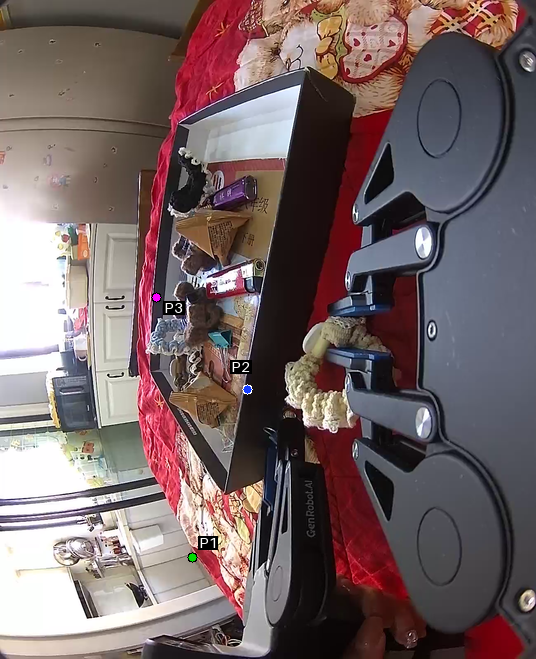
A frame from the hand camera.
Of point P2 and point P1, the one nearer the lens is point P2.
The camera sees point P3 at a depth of 35.7 centimetres.
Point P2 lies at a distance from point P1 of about 383.2 centimetres.
